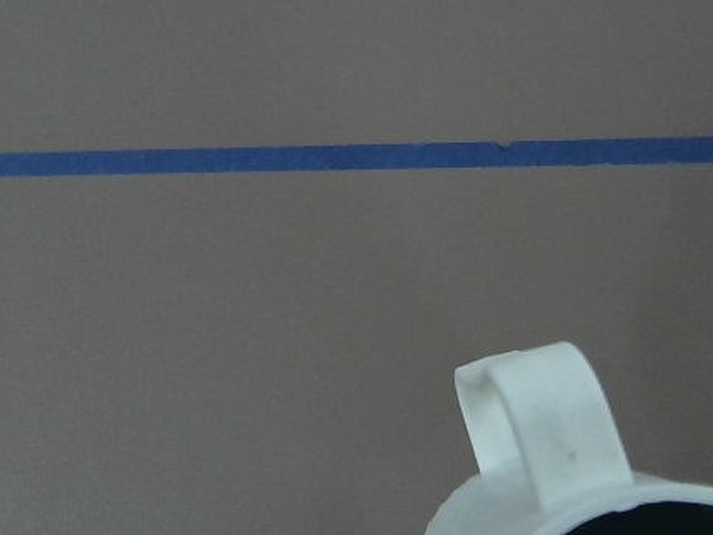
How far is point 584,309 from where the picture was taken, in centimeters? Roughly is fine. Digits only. 30
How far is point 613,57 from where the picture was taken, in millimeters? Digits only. 288
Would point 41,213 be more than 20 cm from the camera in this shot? Yes
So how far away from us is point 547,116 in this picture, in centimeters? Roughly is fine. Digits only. 29
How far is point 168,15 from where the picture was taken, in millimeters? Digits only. 315
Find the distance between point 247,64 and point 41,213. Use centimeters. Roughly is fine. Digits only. 11
